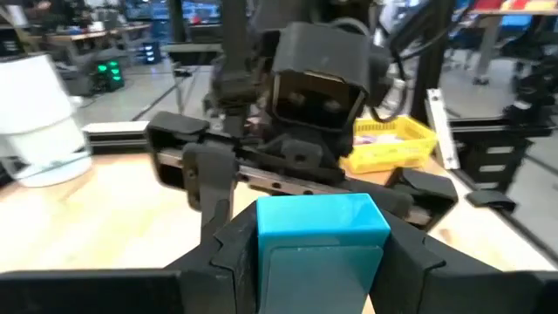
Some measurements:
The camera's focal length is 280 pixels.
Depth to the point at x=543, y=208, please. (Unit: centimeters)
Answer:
Depth: 149 cm.
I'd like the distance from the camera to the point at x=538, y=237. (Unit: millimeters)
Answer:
Its depth is about 325 mm.
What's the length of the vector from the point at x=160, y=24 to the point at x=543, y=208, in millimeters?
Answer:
About 5073 mm apart.
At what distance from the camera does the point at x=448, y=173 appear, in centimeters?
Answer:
The camera is 45 cm from the point at x=448, y=173.
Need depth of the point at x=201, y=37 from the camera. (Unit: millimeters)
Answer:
That's 914 mm.
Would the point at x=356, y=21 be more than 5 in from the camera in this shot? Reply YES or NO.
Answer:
YES
